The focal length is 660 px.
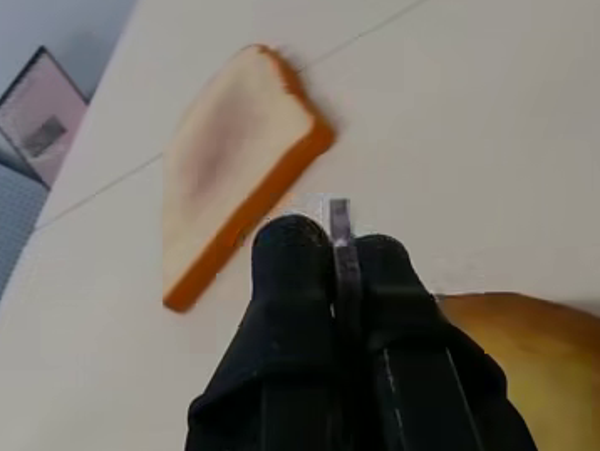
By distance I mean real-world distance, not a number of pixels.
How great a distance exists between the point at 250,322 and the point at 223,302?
206mm

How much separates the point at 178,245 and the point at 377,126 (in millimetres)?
116

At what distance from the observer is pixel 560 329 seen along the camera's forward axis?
0.418 ft

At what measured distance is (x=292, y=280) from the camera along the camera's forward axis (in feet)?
0.261

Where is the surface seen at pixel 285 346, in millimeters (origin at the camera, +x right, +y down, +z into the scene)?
(-1, 12, 66)

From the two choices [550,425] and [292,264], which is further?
[550,425]

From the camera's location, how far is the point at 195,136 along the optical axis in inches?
14.23

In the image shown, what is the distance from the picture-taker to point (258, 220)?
282mm

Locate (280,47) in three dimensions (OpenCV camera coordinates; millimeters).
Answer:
(-10, -97, 360)

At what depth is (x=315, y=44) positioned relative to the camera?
326 millimetres

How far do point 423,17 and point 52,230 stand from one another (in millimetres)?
445

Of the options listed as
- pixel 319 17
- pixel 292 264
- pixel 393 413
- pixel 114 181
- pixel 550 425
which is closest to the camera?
pixel 393 413

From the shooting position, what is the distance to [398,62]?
0.845 feet

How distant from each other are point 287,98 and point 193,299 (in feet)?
0.325

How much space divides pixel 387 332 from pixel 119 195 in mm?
434

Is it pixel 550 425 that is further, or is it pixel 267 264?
pixel 550 425

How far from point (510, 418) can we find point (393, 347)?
0.044ft

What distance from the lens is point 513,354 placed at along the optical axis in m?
0.128

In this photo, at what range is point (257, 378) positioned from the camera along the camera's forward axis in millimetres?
63

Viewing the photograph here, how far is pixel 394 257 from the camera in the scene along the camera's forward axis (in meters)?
0.089

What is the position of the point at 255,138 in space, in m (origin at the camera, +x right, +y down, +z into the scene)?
(-0.020, -0.039, 0.297)

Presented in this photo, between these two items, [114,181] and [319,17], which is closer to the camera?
[319,17]

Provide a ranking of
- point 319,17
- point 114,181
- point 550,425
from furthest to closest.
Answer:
point 114,181
point 319,17
point 550,425
